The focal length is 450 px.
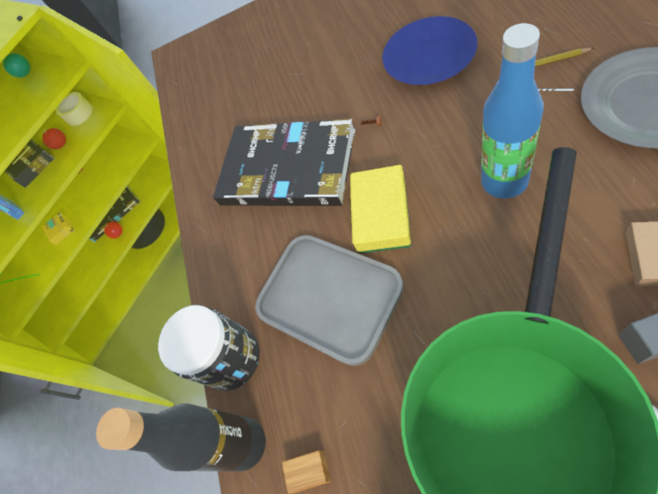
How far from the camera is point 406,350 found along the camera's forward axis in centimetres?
54.1

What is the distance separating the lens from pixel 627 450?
16.05 inches

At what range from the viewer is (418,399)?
0.469 m

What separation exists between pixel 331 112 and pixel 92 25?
223.2 cm

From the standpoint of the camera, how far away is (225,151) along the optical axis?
0.771 metres

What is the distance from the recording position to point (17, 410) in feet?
5.445

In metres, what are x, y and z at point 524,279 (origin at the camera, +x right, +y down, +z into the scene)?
(0.234, 0.039, 0.540)

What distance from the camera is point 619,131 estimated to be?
575mm

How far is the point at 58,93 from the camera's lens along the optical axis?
4.092 feet

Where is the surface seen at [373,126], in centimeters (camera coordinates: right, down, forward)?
(6.9, -19.0, 70.6)

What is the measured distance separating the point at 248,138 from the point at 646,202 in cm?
56.2

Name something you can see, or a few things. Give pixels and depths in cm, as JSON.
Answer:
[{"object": "bottle", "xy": [185, 438], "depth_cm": 40.1}, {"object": "block", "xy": [306, 472], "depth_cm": 49.2}, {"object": "tray", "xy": [331, 299], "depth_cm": 59.4}]

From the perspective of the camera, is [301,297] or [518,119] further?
[301,297]

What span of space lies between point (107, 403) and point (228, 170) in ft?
4.093

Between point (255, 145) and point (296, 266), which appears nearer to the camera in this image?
point (296, 266)

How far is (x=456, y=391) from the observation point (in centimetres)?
50.3

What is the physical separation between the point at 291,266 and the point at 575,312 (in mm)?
356
